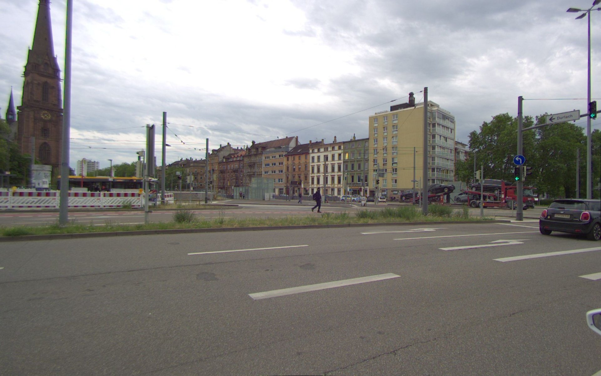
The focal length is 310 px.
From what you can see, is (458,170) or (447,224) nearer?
(447,224)

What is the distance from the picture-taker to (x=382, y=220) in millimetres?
13295

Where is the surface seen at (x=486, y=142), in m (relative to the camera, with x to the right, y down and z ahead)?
(42.80, -10.67, 71.81)

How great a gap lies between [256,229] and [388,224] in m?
5.77

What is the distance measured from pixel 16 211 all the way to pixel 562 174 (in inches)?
3522

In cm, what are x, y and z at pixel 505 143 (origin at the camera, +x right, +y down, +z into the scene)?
(4303, -943, 6552)

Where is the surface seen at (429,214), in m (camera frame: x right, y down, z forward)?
(6.27, 1.15, 15.21)

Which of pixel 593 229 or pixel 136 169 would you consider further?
pixel 136 169

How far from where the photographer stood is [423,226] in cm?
1241

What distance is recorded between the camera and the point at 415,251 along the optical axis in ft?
24.8

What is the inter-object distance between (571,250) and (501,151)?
71770mm

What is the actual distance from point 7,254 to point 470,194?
164 feet

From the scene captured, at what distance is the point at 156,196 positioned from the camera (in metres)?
23.9

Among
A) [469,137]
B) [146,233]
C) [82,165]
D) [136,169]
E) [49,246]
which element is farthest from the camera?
[469,137]

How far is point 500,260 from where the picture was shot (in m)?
6.78

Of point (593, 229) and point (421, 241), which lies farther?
point (593, 229)

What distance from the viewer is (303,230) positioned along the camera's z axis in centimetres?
1049

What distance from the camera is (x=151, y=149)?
32.5 ft

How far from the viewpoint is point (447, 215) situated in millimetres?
17503

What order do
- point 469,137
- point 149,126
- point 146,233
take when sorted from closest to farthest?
point 146,233 < point 149,126 < point 469,137

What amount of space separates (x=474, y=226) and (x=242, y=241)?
10095mm

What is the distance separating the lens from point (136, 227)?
9123 millimetres

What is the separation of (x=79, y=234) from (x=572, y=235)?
636 inches
